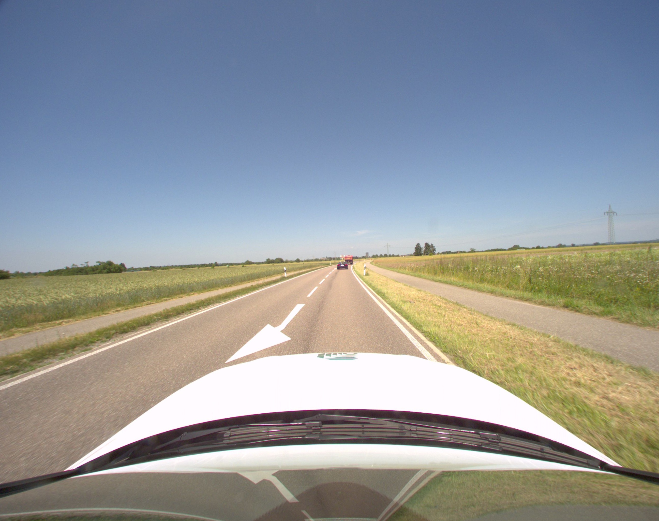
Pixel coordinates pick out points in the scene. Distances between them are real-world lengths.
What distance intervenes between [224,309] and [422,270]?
871 inches

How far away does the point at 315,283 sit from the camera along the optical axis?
16.4m

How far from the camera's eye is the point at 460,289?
13657 mm

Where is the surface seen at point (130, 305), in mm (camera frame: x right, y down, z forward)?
(-10348, 2347, 12503)

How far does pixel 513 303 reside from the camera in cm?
928

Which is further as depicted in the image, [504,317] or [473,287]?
[473,287]

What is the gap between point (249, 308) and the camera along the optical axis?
7948 millimetres

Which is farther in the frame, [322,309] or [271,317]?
[322,309]

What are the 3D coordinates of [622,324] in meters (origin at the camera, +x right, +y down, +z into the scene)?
(7.14, 1.60, 6.11)

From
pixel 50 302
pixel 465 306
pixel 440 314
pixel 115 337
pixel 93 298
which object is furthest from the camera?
pixel 93 298

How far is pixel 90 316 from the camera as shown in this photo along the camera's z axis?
10291 mm

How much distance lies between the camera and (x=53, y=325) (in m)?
8.92

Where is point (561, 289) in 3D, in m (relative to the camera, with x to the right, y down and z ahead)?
(9.06, 1.21, 9.82)

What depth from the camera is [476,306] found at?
881 cm

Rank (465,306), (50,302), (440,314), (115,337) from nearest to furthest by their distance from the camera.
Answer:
1. (115,337)
2. (440,314)
3. (465,306)
4. (50,302)

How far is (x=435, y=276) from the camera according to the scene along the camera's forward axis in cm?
2160

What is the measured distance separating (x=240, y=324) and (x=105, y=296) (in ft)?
37.6

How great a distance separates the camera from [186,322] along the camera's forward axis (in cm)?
627

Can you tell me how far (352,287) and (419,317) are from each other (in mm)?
7591

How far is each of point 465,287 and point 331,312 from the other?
1050cm

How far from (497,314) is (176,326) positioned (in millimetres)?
9015

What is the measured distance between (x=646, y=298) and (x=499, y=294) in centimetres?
432

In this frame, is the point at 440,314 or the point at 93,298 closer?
the point at 440,314
